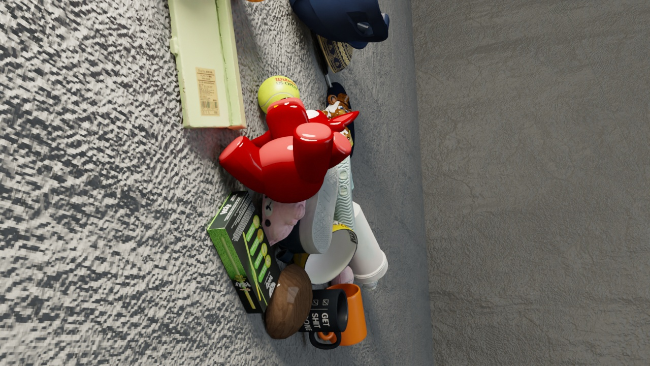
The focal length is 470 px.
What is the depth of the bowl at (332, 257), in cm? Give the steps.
Edge pixels: (306, 272), (355, 234)
True size ≈ 10.9 cm
Size in the image = √((355 - 306)² + (272 - 234)²) = 62 px
Depth = focal length × true size / size in the image = 470 × 10.9 / 62 = 82.6 cm
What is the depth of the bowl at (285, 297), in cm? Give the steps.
Edge pixels: (303, 268), (275, 339)
True size ≈ 11.6 cm
Size in the image = √((303 - 275)² + (339 - 268)²) = 76 px
Depth = focal length × true size / size in the image = 470 × 11.6 / 76 = 71.7 cm
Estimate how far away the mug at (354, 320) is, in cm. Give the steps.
Edge pixels: (342, 283), (342, 345)
True size ≈ 12.2 cm
Size in the image = 345 - 283 = 62 px
Depth = focal length × true size / size in the image = 470 × 12.2 / 62 = 92.5 cm
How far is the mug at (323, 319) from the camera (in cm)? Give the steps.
Edge pixels: (323, 289), (323, 349)
True size ≈ 10.3 cm
Size in the image = 349 - 289 = 60 px
Depth = focal length × true size / size in the image = 470 × 10.3 / 60 = 80.7 cm
